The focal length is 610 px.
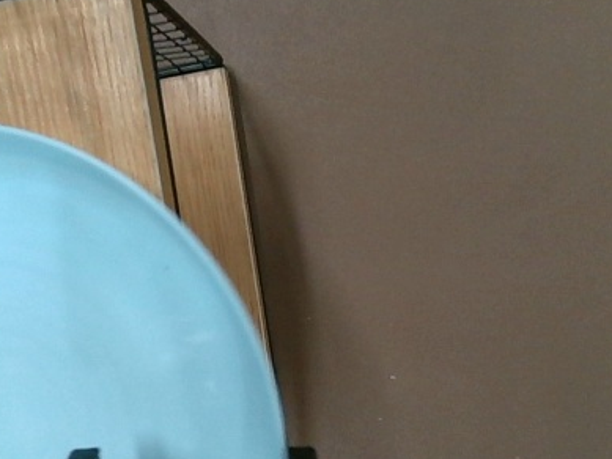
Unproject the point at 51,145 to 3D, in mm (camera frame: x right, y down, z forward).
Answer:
(-70, -23, 162)

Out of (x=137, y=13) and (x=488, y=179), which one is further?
(x=488, y=179)

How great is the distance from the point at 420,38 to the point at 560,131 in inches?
3.35

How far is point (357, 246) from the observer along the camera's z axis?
0.34m

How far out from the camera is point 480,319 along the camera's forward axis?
0.34 meters

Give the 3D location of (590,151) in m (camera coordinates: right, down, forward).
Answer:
(0.142, -0.039, 0.327)

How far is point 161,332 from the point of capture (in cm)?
16.9

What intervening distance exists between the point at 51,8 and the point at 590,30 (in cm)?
26.3

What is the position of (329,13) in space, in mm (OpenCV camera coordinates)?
(12, -114, 328)

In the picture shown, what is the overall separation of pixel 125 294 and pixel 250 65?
0.20 meters

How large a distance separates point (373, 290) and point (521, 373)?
90 millimetres

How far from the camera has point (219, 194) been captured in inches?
12.28

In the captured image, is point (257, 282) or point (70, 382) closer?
point (70, 382)

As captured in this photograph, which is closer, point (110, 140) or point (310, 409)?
point (110, 140)

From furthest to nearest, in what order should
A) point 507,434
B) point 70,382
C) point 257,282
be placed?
1. point 507,434
2. point 257,282
3. point 70,382

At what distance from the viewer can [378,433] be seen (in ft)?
1.13

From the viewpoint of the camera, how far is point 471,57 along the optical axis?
327 mm

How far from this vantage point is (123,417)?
17.4cm

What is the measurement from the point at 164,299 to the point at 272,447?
50 millimetres

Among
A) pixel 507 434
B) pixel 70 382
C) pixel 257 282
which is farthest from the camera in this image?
pixel 507 434

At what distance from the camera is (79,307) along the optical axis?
6.76 inches

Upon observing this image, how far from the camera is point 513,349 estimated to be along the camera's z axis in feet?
1.10

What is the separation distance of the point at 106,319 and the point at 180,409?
0.111 feet
